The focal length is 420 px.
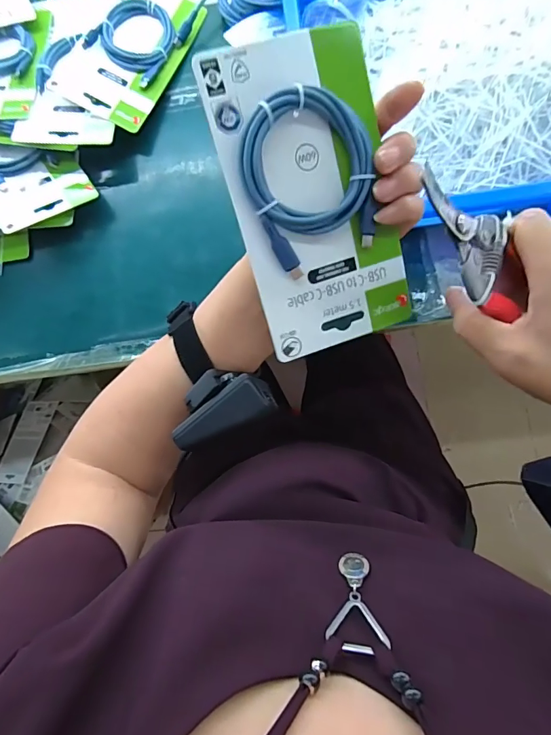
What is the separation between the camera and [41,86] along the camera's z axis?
1.462 ft

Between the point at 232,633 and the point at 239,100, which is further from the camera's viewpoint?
the point at 239,100

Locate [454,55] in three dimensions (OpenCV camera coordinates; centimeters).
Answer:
(16.2, -28.2, 37.9)

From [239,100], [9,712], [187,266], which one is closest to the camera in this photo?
[9,712]

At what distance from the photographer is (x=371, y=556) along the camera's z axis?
0.26 metres

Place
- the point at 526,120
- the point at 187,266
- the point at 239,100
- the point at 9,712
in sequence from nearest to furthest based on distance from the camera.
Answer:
the point at 9,712
the point at 239,100
the point at 526,120
the point at 187,266

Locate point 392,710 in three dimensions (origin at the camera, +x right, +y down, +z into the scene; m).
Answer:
(0.051, 0.148, 0.181)

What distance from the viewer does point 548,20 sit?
0.35 meters

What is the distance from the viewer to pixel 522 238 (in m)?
0.23

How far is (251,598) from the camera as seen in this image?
0.711 feet

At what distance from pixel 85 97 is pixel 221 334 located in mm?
345

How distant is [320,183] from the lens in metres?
0.26

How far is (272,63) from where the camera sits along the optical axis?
235mm

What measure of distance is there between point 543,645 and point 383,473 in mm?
232

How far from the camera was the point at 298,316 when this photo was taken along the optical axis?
27.6 centimetres

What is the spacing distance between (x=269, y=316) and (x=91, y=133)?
32.5cm

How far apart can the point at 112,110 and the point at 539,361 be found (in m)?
0.47

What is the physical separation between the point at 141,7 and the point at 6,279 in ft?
1.09

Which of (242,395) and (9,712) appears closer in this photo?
(9,712)

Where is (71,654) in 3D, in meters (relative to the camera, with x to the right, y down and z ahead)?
(-0.087, 0.122, 0.178)

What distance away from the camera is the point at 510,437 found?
100.8 centimetres

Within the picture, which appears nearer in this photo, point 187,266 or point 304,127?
point 304,127

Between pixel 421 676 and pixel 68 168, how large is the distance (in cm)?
53.1
